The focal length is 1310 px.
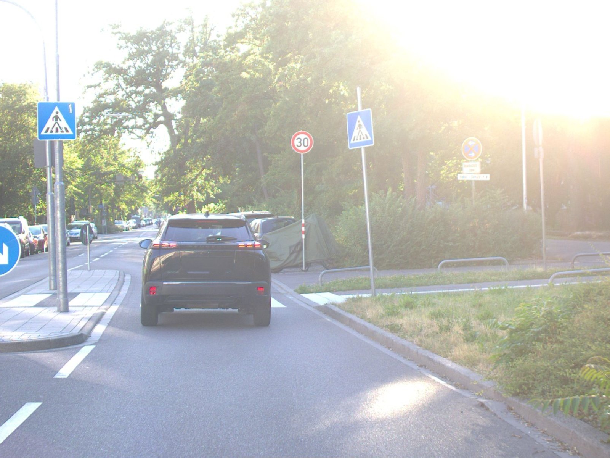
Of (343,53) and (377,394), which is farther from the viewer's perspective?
(343,53)

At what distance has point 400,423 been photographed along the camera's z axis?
9.11 meters

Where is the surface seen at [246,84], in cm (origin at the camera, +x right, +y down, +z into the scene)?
(-214, -526, 4791)

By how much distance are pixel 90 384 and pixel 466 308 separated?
7889mm

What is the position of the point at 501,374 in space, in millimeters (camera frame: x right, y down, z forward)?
(1676, 1234, 11125)

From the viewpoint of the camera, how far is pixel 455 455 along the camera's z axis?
7958mm

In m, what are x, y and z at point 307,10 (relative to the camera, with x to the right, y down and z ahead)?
(0.07, -5.85, 35.29)

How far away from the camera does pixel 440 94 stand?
34318 millimetres

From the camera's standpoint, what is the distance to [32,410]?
9767 millimetres

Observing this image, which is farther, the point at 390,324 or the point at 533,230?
the point at 533,230

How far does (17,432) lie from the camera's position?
8803mm

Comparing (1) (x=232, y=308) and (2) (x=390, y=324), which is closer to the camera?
(2) (x=390, y=324)

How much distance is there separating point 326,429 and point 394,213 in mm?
25825

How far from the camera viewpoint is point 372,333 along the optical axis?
1647cm

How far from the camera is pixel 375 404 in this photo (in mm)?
9983

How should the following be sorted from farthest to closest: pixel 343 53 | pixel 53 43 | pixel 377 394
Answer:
pixel 343 53 → pixel 53 43 → pixel 377 394

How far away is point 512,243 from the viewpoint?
34.5 meters

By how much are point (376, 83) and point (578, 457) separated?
27.2 meters

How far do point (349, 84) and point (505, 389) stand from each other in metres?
32.0

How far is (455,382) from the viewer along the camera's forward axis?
11.5 m

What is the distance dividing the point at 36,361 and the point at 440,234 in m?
22.3

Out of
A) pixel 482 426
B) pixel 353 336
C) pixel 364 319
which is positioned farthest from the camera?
pixel 364 319

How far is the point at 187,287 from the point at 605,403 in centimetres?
929
